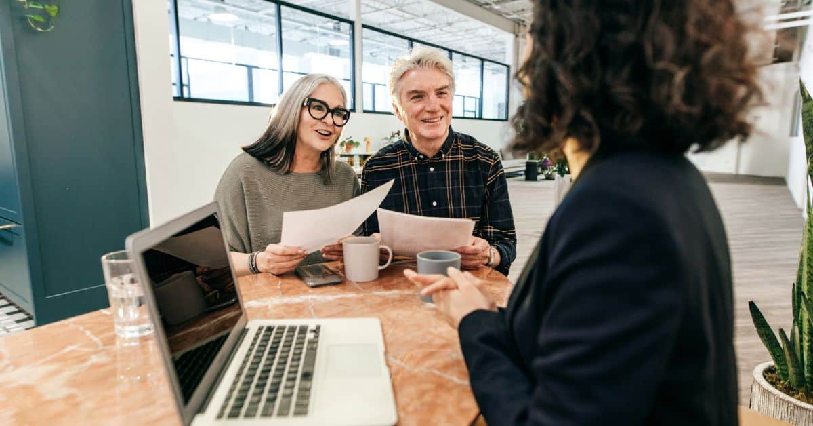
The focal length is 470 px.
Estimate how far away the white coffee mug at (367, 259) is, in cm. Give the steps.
Edge pixels: (343, 259), (392, 259)
True span ≈ 13.9 cm
Span in pixels = 392 - 343 = 49 px
Distance = focal length × true span / span in pixels = 470 × 13.9 / 49 = 133.3 cm
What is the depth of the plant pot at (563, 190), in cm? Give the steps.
Edge pixels: (557, 174), (557, 206)
True span ≈ 30.1 cm
Span in pixels = 206 - 174 = 32 px
Distance = focal length × true span / span in pixels = 470 × 30.1 / 32 = 442.1 cm
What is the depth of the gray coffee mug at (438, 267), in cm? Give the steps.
Edge pixels: (431, 250), (431, 302)
True span ≈ 12.5 cm
Span in pixels = 302 - 250 = 52 px
Distance = focal length × true span / span in pixels = 470 × 12.5 / 52 = 113.0 cm
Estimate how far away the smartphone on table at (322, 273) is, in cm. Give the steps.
Edge pixels: (299, 278), (340, 272)
True span ≈ 12.0 cm
Span in pixels = √((340 - 299)² + (278 - 272)²) = 41 px
Distance = focal length × true span / span in pixels = 470 × 12.0 / 41 = 137.6 cm
